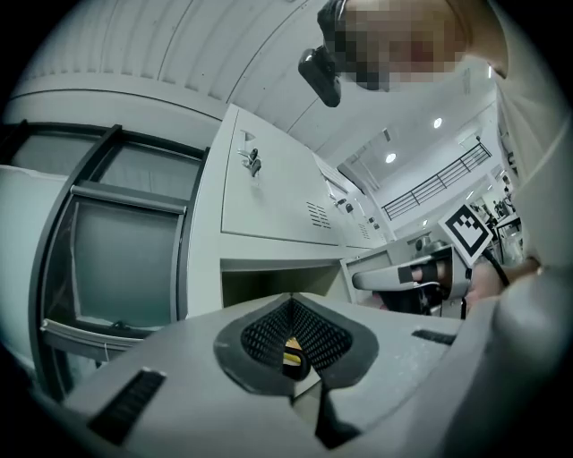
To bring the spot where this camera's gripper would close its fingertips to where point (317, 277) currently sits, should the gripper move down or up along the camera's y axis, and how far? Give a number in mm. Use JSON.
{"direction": "down", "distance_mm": 79}

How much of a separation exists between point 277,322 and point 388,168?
633.6cm

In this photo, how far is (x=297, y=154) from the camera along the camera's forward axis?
39.1 centimetres

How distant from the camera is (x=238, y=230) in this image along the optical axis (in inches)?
6.28

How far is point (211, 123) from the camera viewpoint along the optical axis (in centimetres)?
84.1

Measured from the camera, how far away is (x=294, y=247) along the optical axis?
207 millimetres

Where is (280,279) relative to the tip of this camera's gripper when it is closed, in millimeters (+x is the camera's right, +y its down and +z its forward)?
(-35, 130, 350)

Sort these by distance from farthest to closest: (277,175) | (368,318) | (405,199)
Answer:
(405,199) → (277,175) → (368,318)

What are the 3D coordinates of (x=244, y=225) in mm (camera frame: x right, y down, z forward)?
(-56, -3, 168)

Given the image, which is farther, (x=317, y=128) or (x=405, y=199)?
(x=405, y=199)

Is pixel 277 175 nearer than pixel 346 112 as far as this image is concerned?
Yes

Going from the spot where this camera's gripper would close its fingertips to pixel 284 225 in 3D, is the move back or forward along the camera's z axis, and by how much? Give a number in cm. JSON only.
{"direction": "forward", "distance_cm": 10.5}

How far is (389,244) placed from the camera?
0.23m

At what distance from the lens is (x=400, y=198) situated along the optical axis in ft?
14.49

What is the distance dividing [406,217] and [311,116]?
534.8cm

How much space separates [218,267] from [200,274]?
18 mm

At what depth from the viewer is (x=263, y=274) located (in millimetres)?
547

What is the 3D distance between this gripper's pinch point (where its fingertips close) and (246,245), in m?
0.08

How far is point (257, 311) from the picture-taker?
3.02 inches

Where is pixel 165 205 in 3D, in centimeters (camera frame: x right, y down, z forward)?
(-70.7, -13.0, 61.1)

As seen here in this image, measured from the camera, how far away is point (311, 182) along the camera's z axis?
0.35 m

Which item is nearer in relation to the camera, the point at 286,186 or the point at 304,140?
the point at 286,186

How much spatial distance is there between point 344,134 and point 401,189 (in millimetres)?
4964

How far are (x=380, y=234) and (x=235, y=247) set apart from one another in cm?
76.2

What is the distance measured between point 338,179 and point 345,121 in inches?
52.09

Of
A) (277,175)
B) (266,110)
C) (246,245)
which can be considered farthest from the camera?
(266,110)

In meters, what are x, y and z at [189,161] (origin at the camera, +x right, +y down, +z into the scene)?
(-0.871, -0.587, 0.961)
